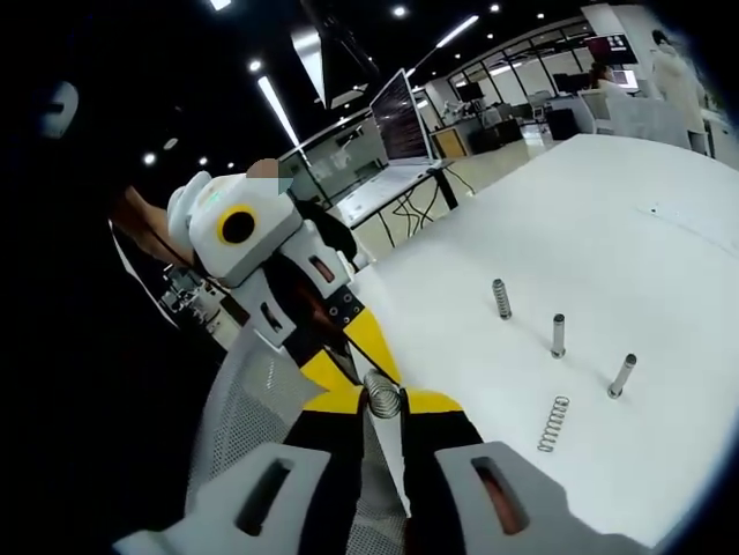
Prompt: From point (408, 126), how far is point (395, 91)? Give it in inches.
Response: 3.9

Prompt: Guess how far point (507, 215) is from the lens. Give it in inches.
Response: 18.4

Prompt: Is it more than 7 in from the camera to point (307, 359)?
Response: no

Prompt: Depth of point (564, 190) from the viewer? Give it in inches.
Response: 16.5

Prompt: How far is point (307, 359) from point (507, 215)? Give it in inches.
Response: 19.7

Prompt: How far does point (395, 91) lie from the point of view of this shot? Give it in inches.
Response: 18.2

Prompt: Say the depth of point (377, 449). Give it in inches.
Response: 9.8

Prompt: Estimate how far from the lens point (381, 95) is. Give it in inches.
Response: 21.3

